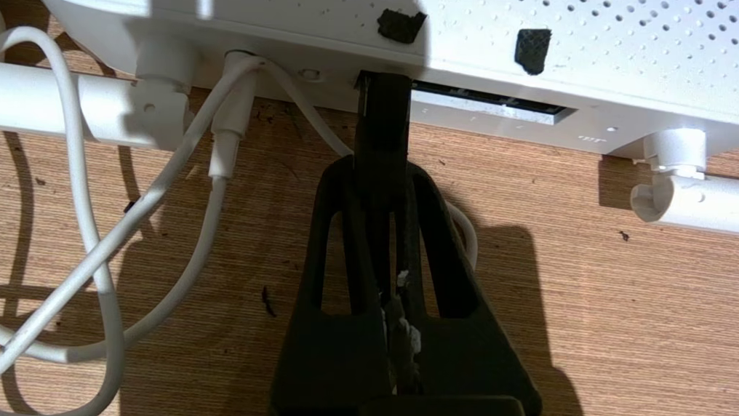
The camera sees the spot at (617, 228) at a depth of 15 centimetres.
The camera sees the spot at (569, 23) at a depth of 11 centimetres.
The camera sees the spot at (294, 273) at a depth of 13 centimetres.
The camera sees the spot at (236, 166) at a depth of 13 centimetres.
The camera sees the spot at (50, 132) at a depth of 10 centimetres.
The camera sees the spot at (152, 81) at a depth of 11 centimetres.
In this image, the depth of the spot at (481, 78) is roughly 11 centimetres.
